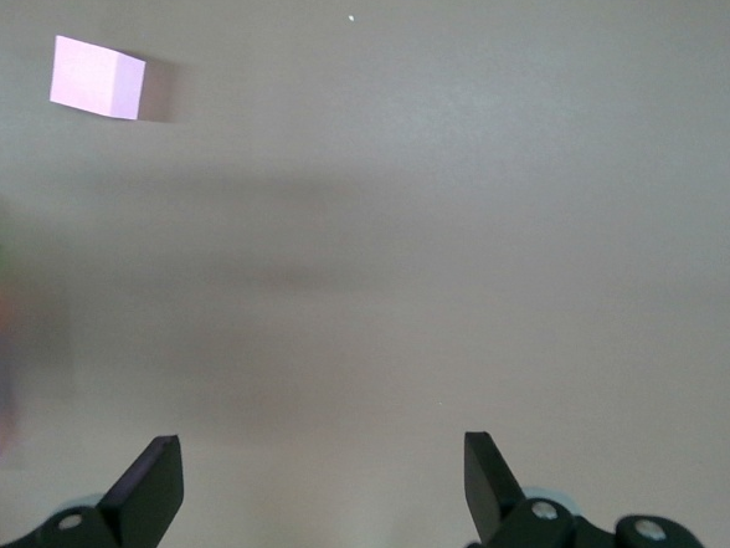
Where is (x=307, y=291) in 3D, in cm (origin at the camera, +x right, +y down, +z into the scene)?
(-6.8, 2.0, 56.7)

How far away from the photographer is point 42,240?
55.4 cm

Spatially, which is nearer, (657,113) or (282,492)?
(657,113)

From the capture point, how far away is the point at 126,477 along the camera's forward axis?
0.120 metres

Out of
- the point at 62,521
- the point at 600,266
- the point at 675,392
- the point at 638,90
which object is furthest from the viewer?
the point at 675,392

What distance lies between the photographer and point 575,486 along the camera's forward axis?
0.632 metres

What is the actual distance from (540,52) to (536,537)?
0.514 meters

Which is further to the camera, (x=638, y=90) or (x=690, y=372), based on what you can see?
(x=690, y=372)

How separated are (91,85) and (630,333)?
2.120 ft

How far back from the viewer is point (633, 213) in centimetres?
54.1

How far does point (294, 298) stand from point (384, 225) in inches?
5.38

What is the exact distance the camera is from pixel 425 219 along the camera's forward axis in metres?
0.544

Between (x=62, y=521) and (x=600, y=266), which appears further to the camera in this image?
(x=600, y=266)

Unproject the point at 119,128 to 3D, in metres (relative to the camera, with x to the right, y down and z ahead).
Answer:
(-0.272, -0.161, 0.521)

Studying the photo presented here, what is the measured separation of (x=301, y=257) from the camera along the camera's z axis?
21.92 inches

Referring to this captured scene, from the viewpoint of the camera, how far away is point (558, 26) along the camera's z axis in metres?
0.493

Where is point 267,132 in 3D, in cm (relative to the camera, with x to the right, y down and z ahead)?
(-10.7, -15.5, 52.1)

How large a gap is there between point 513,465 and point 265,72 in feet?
1.844

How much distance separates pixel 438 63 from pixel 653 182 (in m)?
0.271

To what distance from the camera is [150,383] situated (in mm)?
600

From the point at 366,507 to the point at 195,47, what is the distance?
0.598 m

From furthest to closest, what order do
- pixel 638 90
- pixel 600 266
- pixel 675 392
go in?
1. pixel 675 392
2. pixel 600 266
3. pixel 638 90

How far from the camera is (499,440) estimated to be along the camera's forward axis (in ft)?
2.018
